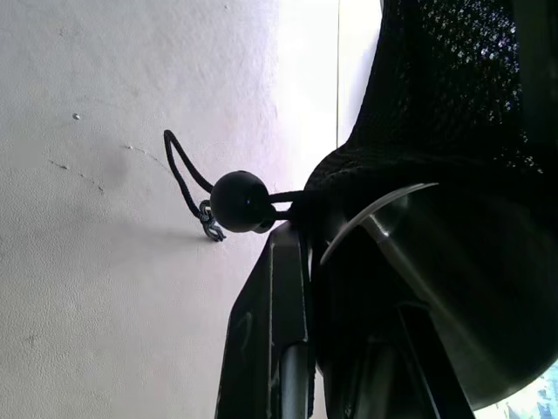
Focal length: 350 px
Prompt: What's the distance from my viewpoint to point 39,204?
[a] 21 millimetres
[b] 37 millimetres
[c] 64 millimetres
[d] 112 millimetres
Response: d

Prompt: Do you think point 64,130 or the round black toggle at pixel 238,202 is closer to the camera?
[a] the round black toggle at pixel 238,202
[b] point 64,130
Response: a

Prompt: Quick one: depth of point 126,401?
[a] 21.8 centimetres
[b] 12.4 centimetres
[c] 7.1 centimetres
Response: b

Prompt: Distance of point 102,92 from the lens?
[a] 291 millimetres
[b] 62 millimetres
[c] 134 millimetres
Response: c

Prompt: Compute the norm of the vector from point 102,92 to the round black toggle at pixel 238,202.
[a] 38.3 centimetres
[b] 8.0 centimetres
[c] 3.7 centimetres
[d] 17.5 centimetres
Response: b

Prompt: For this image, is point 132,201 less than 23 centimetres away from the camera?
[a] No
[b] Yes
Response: b

